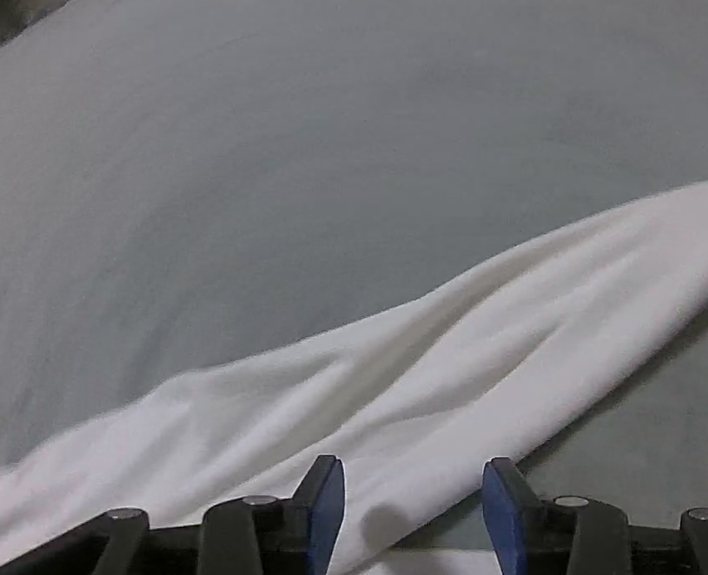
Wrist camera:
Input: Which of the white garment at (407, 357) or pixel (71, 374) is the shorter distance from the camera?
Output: The white garment at (407, 357) is nearer.
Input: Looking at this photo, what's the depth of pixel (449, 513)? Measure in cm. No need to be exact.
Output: Roughly 17 centimeters.
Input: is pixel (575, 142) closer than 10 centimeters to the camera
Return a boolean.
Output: false
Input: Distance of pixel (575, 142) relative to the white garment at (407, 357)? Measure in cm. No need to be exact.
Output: 13 centimeters
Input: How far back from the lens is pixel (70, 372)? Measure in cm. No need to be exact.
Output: Roughly 31 centimeters.
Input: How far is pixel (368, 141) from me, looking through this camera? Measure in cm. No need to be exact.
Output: Roughly 31 centimeters.
